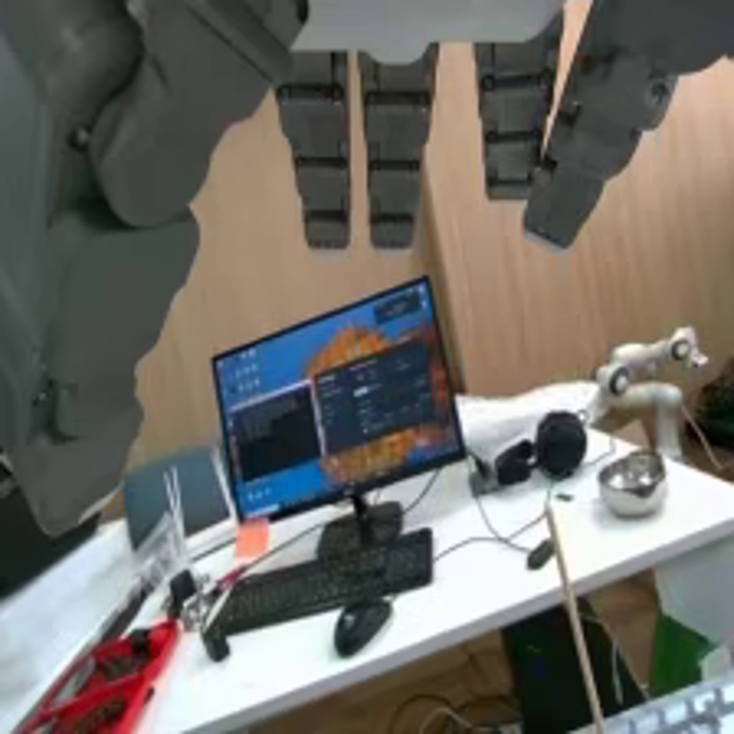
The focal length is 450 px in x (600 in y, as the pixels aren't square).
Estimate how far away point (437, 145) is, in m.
2.525
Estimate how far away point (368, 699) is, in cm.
171.8
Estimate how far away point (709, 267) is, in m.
2.706
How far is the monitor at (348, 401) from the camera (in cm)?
103.1
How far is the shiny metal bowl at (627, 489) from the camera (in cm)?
72.0
